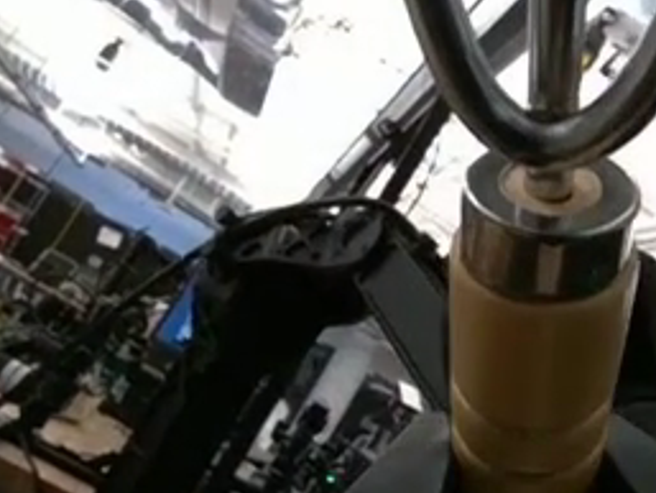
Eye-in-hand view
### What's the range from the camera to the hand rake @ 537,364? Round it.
3 in.

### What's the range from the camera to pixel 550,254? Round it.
3 in.

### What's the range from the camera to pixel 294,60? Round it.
179 in.

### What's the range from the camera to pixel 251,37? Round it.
180 in.

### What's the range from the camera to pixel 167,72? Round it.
219 in.

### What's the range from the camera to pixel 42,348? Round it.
59 in.

